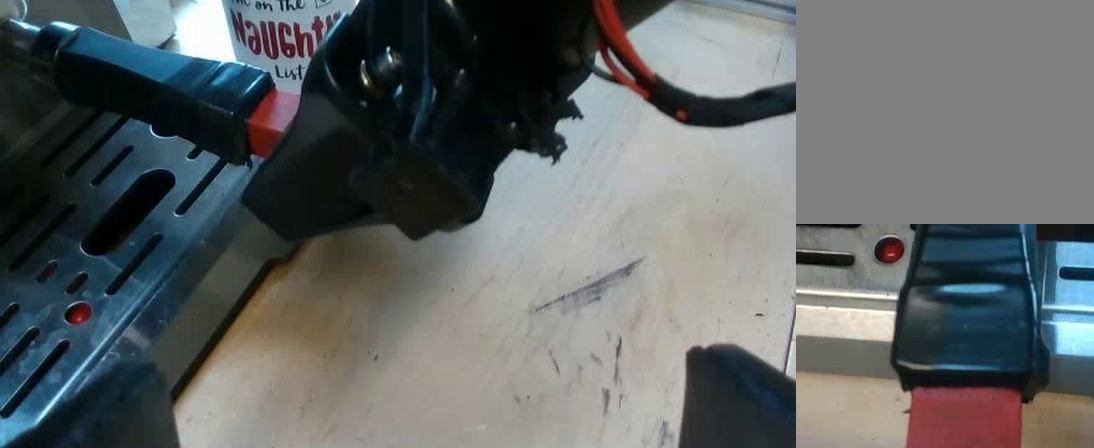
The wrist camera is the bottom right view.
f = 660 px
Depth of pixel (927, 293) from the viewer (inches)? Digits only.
4.6

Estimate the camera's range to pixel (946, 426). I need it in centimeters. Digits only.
11.2

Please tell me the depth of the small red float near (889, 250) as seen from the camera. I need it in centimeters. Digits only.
24.1

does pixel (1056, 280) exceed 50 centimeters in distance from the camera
no

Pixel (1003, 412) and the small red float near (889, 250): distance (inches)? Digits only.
5.5

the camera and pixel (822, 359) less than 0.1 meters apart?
no

